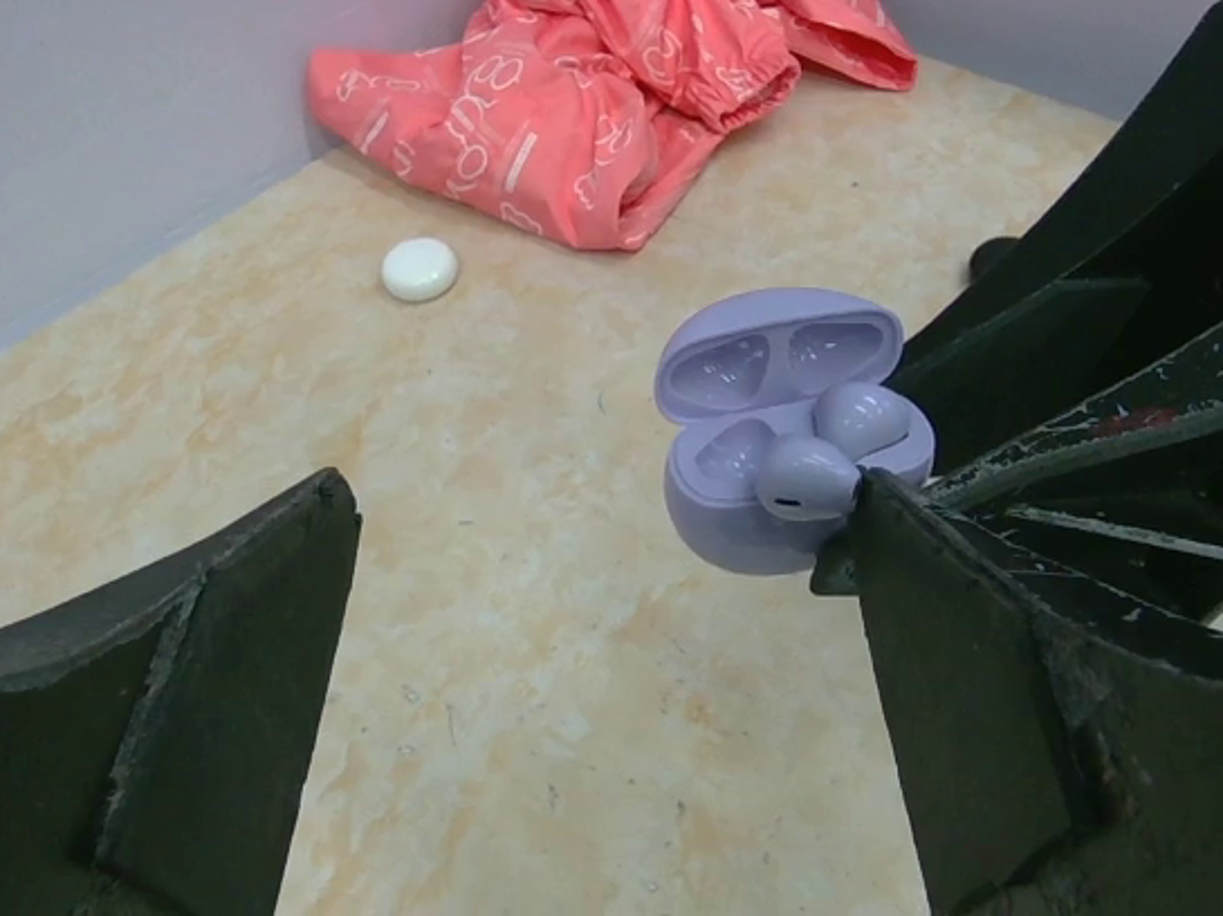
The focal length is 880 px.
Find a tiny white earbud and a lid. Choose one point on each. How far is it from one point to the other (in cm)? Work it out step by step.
Tiny white earbud: pixel (862, 420), depth ≈ 14.9 cm
Lid: pixel (761, 349), depth ≈ 15.3 cm
Gap across the image ≈ 2.1 cm
Depth gap = 15.3 − 14.9 = 0.4 cm
Distance = √(gap across the image² + depth gap²) = √(2.1² + 0.4²) = 2.1 cm
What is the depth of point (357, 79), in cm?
64.0
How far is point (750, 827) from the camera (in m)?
0.351
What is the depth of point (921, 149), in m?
0.617
